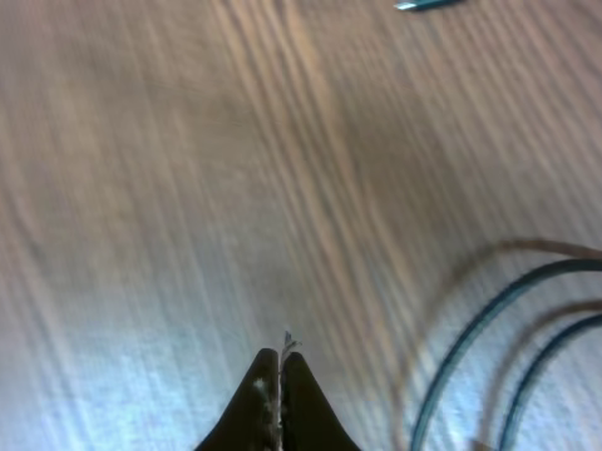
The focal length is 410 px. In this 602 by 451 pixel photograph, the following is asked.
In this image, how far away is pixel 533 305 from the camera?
0.174 metres

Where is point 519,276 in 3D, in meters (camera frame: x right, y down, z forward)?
(0.093, 0.022, 0.176)

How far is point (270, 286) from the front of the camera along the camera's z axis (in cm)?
19.1

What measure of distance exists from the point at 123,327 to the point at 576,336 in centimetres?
20.3

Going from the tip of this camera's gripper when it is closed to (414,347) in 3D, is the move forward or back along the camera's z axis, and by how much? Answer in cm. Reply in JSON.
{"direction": "forward", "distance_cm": 8.4}

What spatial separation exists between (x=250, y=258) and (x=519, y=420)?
13.3 centimetres

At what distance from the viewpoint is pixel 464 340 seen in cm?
17.6

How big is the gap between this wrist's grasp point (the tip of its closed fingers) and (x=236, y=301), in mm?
100

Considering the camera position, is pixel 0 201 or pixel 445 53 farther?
pixel 0 201

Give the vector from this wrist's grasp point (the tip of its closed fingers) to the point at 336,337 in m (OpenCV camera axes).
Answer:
(0.021, 0.017, 0.089)

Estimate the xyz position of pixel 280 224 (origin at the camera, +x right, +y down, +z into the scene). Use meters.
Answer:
(-0.010, 0.000, 0.193)

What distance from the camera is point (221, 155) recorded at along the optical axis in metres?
0.201

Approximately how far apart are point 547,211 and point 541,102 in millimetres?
49

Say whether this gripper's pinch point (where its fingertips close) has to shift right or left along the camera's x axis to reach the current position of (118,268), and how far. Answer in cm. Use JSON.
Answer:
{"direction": "left", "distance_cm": 8.7}

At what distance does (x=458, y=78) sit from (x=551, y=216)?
73 mm

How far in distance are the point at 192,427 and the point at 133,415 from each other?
31 millimetres

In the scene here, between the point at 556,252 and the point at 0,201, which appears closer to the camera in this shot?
the point at 556,252

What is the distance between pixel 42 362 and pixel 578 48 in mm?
296

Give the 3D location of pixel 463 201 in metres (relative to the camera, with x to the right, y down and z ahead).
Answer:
(0.071, -0.011, 0.183)

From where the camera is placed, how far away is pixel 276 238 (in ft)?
0.632

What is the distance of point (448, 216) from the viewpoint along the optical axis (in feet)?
0.600

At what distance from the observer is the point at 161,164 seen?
0.674 feet

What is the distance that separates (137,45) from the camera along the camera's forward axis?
8.46 inches

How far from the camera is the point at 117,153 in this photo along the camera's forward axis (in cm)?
21.0

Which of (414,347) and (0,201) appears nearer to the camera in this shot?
(414,347)
